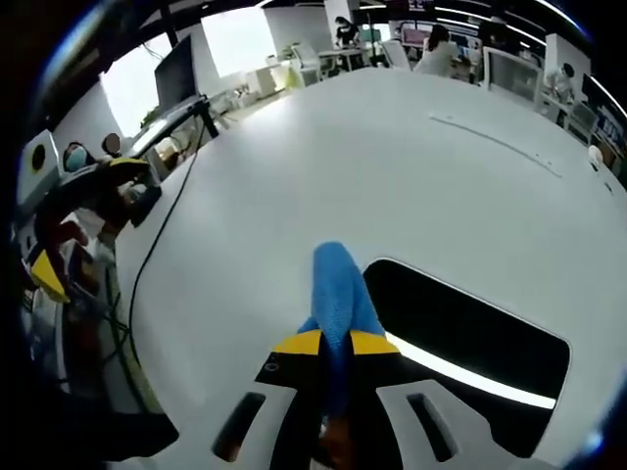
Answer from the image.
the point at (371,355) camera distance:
8.0 cm.
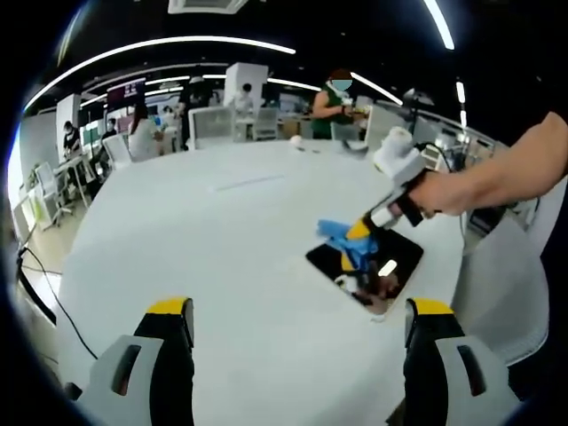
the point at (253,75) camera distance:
448.3 cm.
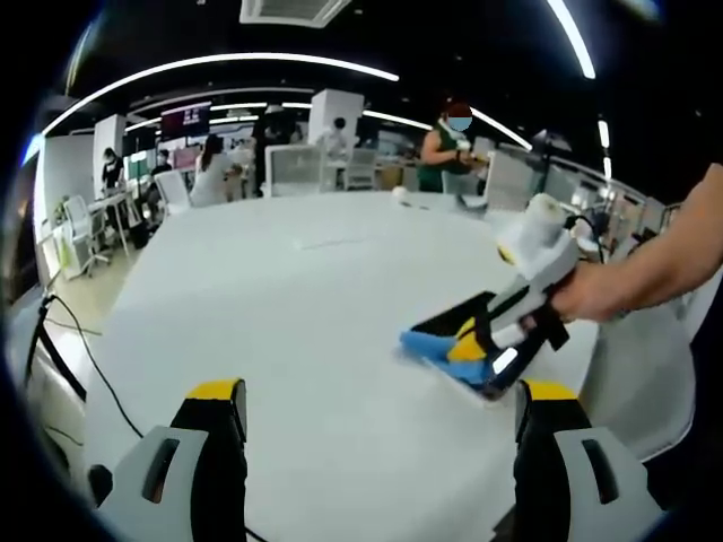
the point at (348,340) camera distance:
31.1 cm.
